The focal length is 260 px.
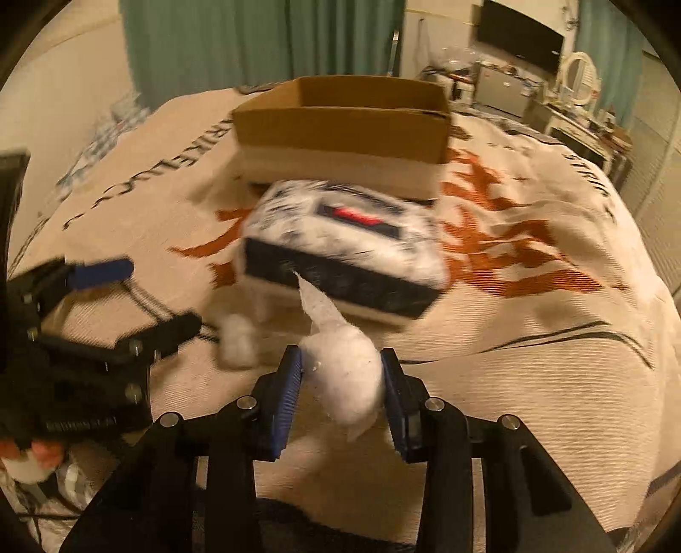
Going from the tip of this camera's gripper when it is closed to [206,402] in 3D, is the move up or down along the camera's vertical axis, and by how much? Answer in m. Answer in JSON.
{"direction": "down", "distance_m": 0.043}

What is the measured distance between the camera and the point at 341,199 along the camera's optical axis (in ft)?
0.468

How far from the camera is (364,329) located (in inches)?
6.73

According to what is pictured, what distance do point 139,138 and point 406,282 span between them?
517 millimetres

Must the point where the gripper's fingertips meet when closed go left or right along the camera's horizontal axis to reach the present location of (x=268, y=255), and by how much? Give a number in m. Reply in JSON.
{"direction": "left", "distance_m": 0.038}

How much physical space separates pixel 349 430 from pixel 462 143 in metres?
0.458

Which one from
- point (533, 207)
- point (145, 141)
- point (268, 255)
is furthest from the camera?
point (145, 141)

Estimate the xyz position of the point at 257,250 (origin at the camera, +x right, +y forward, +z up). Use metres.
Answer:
(-0.042, 0.131, 0.018)

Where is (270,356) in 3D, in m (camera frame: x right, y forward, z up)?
(-0.045, 0.162, -0.046)

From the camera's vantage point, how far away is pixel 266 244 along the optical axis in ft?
0.421

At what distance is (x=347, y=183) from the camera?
0.783 ft

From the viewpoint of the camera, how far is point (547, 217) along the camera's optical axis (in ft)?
0.660

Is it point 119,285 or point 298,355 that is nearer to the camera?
point 298,355

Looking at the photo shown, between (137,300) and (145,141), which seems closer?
(137,300)

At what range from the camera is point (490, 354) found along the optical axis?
12.2cm

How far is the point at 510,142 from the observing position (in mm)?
381

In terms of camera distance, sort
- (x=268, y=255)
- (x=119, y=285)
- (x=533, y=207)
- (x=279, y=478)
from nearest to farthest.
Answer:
(x=279, y=478) → (x=268, y=255) → (x=119, y=285) → (x=533, y=207)

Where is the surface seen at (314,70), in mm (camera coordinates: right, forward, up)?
(-205, 1610, 1762)

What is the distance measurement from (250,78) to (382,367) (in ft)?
5.978

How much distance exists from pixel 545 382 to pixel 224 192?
35.9cm

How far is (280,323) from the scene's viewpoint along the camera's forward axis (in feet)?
0.604

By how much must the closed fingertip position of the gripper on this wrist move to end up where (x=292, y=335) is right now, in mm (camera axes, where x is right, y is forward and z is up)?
(-33, 47, 2)

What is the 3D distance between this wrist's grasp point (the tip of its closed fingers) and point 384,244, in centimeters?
6.2

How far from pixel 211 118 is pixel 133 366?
0.540 m

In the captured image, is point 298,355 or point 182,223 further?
point 182,223

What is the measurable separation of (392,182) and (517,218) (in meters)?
0.156

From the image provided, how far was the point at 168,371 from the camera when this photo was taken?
0.158 meters
